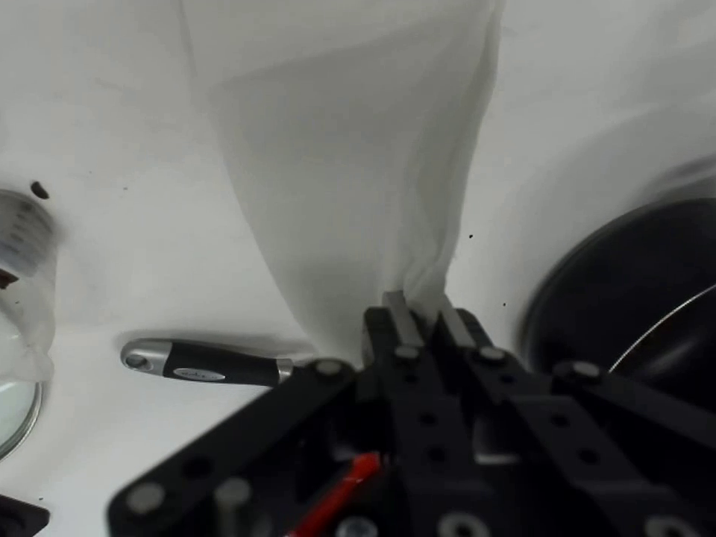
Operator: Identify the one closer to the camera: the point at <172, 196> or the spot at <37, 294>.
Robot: The spot at <37, 294> is nearer the lens.
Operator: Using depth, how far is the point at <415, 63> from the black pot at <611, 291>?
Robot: Close to 26.1 cm.
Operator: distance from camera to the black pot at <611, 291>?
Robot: 46.3 cm or so.
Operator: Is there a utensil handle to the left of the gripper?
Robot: Yes, there is.
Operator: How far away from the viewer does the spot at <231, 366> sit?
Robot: The spot at <231, 366> sits about 41.9 cm away.
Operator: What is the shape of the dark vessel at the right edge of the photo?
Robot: It is round.
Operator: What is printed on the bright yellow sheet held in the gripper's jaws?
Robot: The sheet is white, with no visible print.
